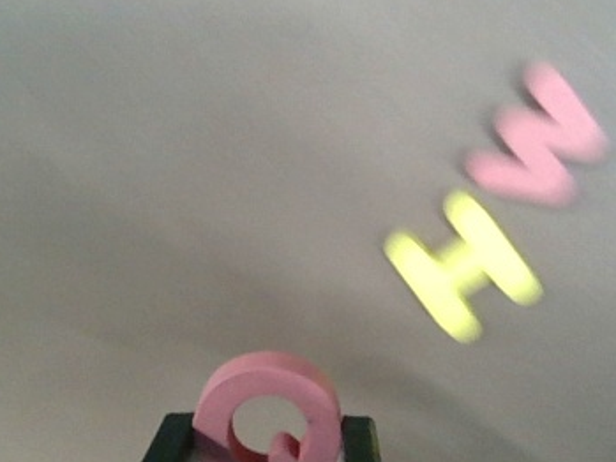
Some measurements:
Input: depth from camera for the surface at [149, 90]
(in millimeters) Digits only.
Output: 205
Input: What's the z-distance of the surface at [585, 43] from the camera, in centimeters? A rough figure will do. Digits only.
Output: 18
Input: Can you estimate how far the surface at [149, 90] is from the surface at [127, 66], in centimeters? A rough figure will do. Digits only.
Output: 1
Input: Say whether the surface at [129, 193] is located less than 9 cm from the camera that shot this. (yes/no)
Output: No.
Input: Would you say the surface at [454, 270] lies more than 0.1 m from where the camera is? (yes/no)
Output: Yes.
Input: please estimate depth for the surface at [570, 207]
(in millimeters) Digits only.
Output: 191
